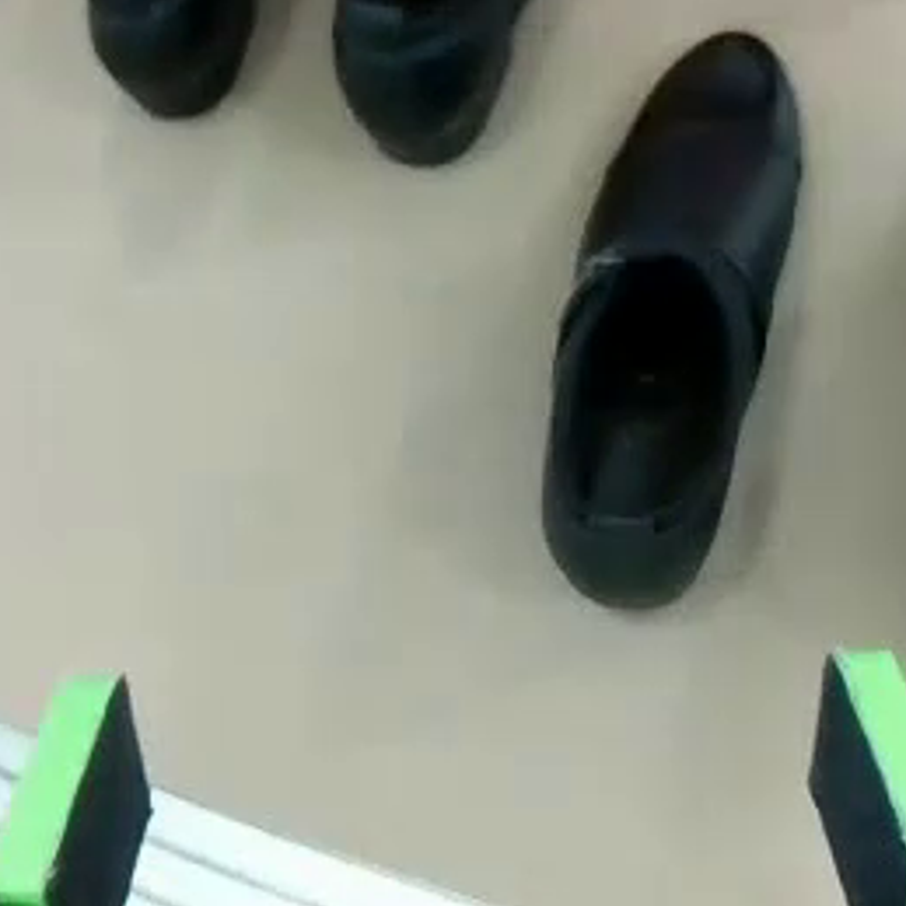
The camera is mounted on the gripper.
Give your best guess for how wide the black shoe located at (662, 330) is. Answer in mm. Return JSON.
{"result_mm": 75}

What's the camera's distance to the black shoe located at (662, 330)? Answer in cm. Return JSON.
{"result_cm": 50.8}

